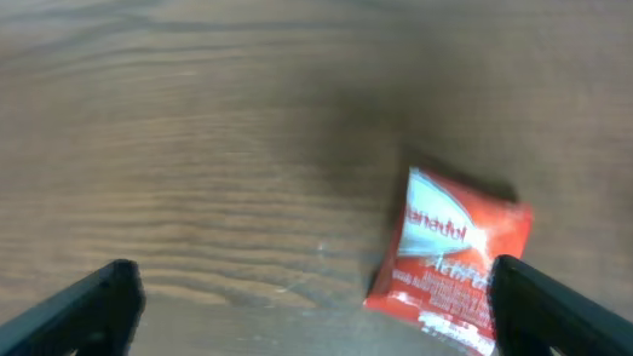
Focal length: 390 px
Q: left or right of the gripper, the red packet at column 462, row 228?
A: Right
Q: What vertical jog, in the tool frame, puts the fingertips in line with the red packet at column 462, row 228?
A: Down by 6.5 cm
